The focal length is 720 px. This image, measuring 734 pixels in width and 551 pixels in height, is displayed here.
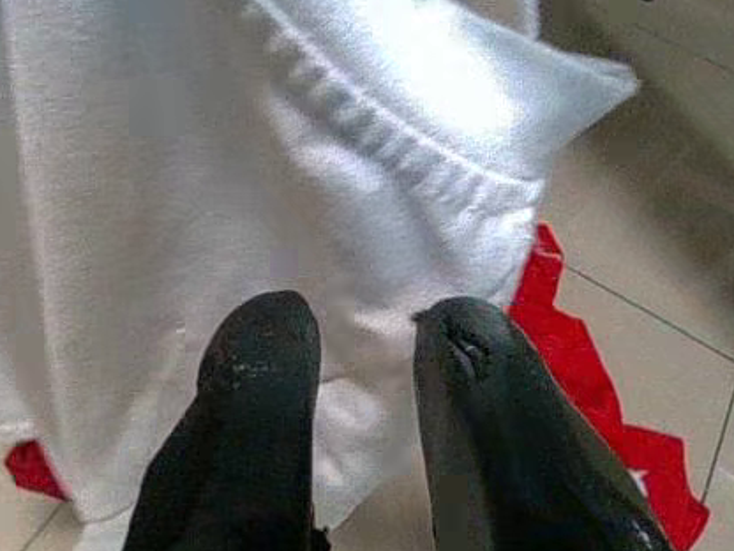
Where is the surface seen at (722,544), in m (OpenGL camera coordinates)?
(0.402, -0.306, -0.836)

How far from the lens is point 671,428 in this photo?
886mm

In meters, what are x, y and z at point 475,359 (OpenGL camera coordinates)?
(0.011, -0.009, -0.077)

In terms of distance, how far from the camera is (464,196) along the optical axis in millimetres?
125

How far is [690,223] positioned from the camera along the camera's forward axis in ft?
3.361

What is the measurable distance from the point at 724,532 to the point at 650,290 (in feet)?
0.986

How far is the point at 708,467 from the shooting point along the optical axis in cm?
87.7

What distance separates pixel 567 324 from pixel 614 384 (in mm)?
98

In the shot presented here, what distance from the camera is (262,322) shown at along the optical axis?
8.5 cm

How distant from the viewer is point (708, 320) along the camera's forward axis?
96.2 cm

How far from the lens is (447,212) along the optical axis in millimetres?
125

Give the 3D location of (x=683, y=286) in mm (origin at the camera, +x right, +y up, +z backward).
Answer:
(416, -15, -975)

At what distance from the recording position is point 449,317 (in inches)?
3.25

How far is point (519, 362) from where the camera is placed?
7.7 cm
